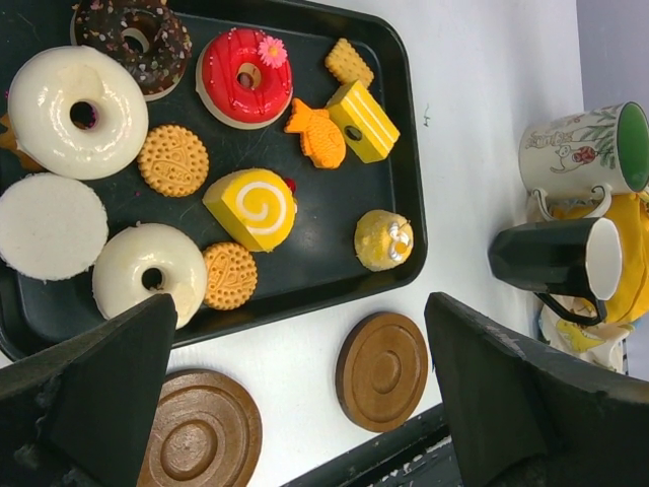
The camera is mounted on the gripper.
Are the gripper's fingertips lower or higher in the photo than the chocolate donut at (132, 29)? In the photo, the gripper's fingertips appear lower than the chocolate donut at (132, 29).
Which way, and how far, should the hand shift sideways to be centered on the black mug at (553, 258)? About 25.6 centimeters to the right, I think.
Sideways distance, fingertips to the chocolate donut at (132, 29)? 10.4 centimeters to the left, approximately.
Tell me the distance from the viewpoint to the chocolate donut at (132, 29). The depth is 27.1 centimeters.
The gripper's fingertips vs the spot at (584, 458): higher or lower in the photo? In the photo, the gripper's fingertips appear higher than the spot at (584, 458).
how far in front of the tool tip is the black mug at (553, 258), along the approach Approx. 18.9 centimeters.
